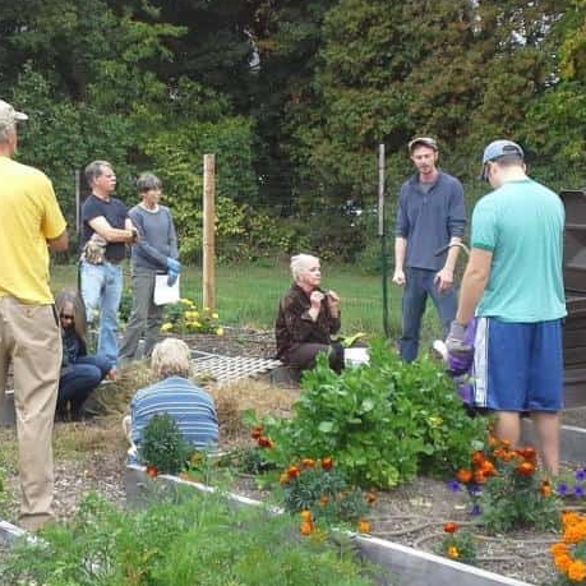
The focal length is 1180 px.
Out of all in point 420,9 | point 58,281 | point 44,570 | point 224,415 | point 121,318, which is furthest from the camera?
point 420,9

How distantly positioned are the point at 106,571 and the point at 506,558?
1.92 m

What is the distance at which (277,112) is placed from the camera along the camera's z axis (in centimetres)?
3012

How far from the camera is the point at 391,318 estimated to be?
39.0 feet

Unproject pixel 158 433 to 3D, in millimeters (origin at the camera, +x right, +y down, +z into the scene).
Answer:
(-630, 662, 5645)

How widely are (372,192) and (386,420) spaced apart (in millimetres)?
20576

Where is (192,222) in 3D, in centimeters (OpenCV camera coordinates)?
(-223, -156, 2648)

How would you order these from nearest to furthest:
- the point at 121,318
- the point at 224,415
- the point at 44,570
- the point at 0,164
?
the point at 44,570 < the point at 0,164 < the point at 224,415 < the point at 121,318

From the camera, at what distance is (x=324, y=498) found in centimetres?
491

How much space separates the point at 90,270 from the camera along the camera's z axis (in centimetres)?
947

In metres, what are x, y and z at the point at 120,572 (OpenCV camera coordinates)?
(-0.42, 0.69, 2.96)

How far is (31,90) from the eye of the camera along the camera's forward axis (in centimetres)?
2701

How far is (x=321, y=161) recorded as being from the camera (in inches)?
1066

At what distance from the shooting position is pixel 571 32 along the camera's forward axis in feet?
71.5

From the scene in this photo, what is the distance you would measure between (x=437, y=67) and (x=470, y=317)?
65.2 ft

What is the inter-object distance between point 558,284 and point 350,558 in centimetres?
236

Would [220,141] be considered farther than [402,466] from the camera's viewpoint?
Yes

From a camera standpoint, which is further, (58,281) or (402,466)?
(58,281)

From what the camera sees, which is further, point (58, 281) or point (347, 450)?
point (58, 281)

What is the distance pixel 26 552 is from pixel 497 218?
3.07 metres

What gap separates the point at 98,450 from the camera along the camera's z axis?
23.5 feet

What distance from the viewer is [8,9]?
28.1 meters

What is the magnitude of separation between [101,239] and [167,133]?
1960 centimetres
